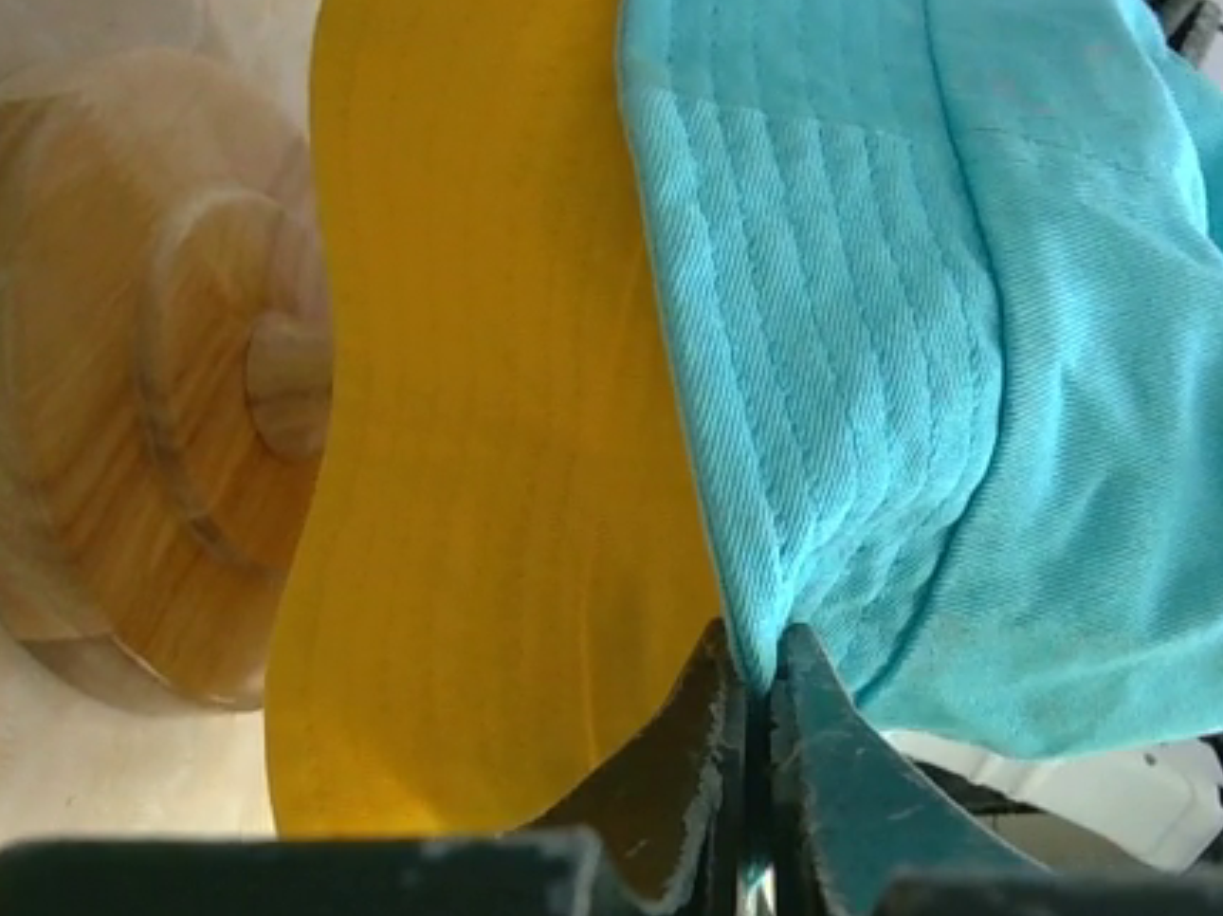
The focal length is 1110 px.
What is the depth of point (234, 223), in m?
0.25
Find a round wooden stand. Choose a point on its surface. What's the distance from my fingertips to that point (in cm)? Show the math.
Where the fingertips would meet: pixel (763, 646), depth ≈ 14.9 cm
Round wooden stand: pixel (112, 280), depth ≈ 21.2 cm
Ahead = object depth - fingertip depth = 21.2 - 14.9 = 6.3 cm
Right of the fingertips ≈ -12.5 cm
Down from the fingertips ≈ -6.2 cm
Total distance = √(ahead² + right² + down²) = √(6.3² + (-12.5)² + (-6.2)²) = 15.3 cm
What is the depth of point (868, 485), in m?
0.14
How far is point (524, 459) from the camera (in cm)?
15.8
